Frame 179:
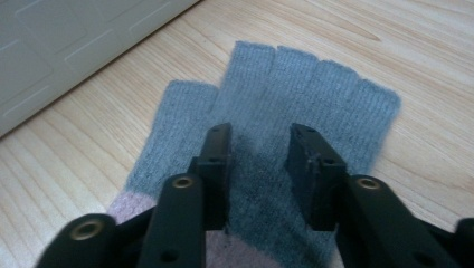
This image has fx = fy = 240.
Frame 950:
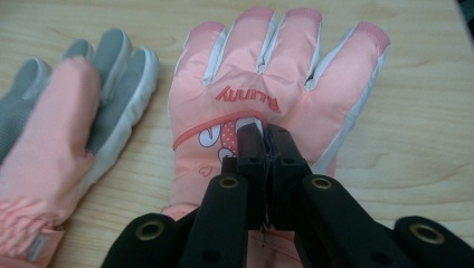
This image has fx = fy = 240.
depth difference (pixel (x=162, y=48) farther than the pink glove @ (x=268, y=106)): 4.7 inches
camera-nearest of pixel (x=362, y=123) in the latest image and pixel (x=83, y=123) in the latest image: pixel (x=83, y=123) in the latest image
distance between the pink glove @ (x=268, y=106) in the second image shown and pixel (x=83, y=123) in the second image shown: 4.5 inches
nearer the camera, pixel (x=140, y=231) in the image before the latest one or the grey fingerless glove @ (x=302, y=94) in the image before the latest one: pixel (x=140, y=231) in the image before the latest one
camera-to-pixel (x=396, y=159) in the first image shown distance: 4.5 inches
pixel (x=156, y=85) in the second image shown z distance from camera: 8.3 inches
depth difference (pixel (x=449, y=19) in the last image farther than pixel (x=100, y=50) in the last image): 2.0 inches
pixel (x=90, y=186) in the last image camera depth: 6.3 inches
